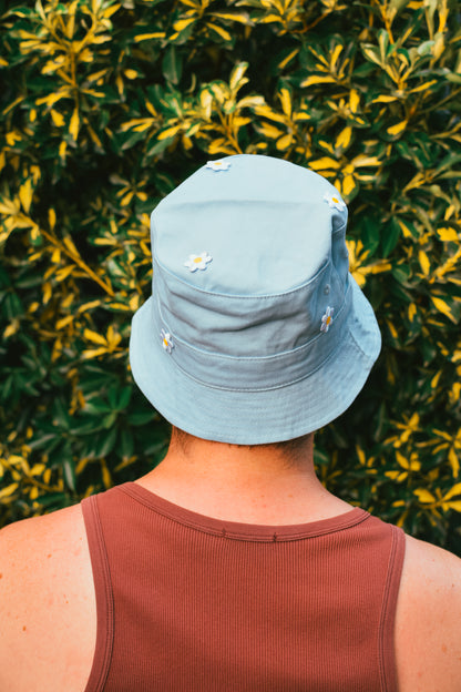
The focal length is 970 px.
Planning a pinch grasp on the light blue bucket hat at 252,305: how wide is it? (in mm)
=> ~280 mm
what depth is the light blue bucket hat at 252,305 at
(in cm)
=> ~89.7 cm
